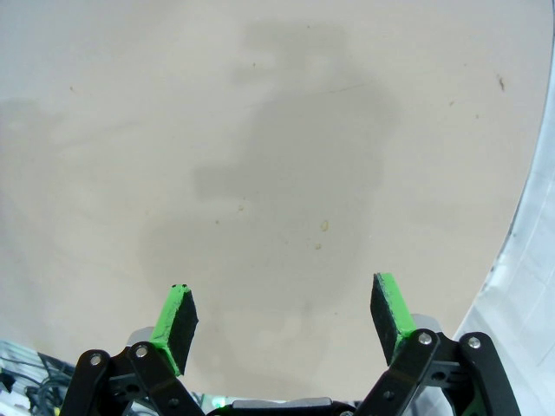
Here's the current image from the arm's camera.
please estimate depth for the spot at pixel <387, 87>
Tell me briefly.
The depth of the spot at pixel <387, 87> is 238mm.
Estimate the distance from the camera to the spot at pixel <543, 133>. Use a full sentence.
As far as I can tell, the spot at pixel <543, 133> is 263mm from the camera.
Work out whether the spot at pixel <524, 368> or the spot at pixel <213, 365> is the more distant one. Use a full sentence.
Checking the spot at pixel <524, 368> against the spot at pixel <213, 365>, the farther from the camera turns out to be the spot at pixel <524, 368>.
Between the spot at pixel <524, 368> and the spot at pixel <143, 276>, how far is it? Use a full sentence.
The segment joining the spot at pixel <143, 276> and the spot at pixel <524, 368> has a length of 1370mm.
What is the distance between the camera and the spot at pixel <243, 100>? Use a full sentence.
Looking through the camera, the spot at pixel <243, 100> is about 239mm away.
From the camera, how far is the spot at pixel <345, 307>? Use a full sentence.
The spot at pixel <345, 307> appears at a camera distance of 330mm.
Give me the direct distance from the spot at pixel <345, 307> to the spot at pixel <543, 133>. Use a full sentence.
The 3D distance between the spot at pixel <345, 307> and the spot at pixel <543, 133> comes to 313mm.
